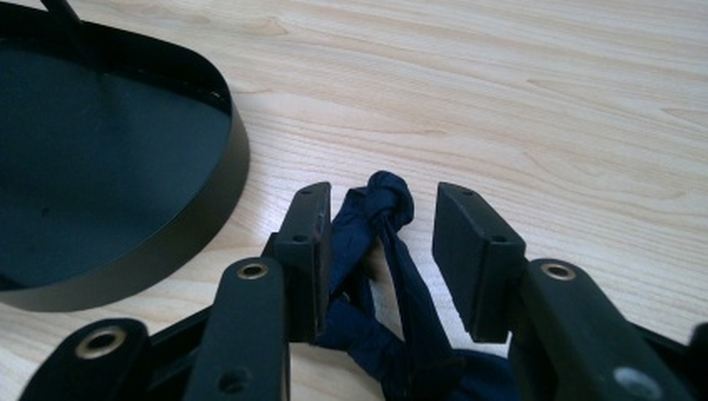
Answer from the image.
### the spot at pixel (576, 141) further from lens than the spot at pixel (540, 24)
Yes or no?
No

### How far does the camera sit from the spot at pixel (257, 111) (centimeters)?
I'd estimate 22.5 cm.

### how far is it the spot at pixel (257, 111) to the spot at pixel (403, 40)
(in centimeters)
It comes to 11.5 cm.

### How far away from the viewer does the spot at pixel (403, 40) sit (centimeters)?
25.7 cm from the camera.

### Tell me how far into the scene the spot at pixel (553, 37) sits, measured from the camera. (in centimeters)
Roughly 25.2 cm.

